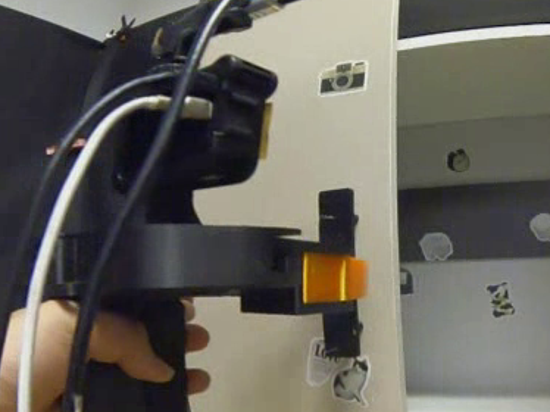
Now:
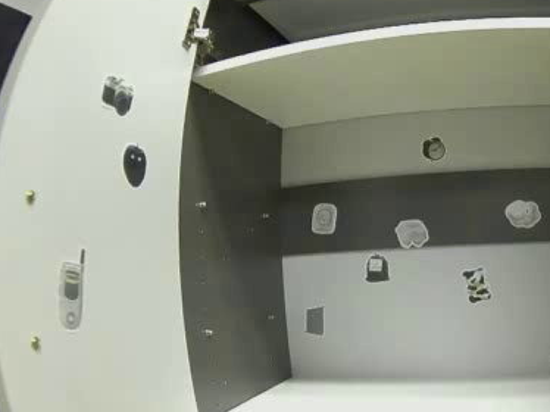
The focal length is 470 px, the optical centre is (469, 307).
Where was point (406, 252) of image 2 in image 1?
[431, 265]
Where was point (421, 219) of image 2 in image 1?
[445, 232]
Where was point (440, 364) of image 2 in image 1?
[464, 377]
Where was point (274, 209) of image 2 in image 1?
hidden
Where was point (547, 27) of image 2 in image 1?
out of view
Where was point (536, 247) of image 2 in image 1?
out of view
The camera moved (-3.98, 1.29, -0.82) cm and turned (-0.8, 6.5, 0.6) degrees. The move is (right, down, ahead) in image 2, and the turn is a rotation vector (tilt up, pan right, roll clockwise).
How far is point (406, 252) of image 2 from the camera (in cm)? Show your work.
Match in image 1: (431, 265)
Lens distortion: too large to triangulate
Depth ~ 66.8 cm
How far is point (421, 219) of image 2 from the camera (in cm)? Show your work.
Match in image 1: (445, 232)
Lens distortion: too large to triangulate
Depth ~ 66.1 cm
